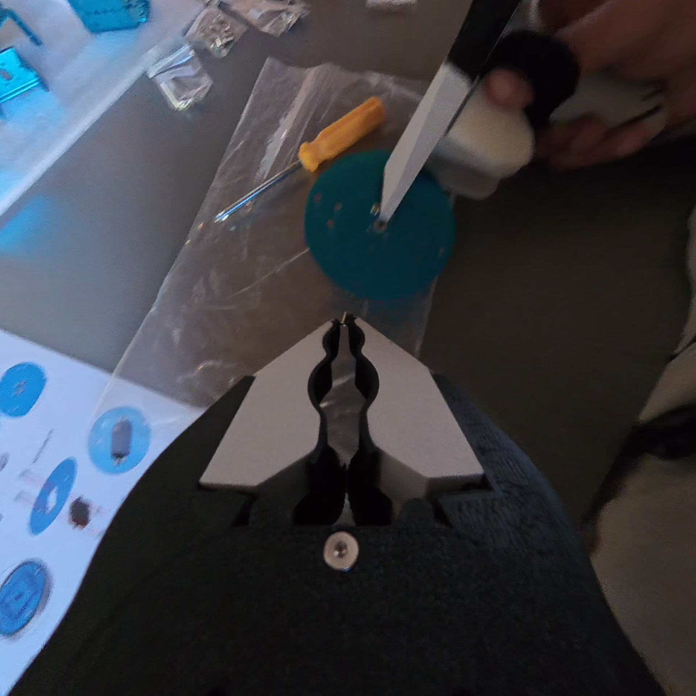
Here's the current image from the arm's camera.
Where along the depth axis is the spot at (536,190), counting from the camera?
7.8 in.
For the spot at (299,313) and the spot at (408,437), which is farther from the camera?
The spot at (299,313).
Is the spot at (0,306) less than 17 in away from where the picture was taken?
Yes.
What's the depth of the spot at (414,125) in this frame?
5.4 in.
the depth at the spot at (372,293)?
5.9 in.
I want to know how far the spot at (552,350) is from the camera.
6.8 in.
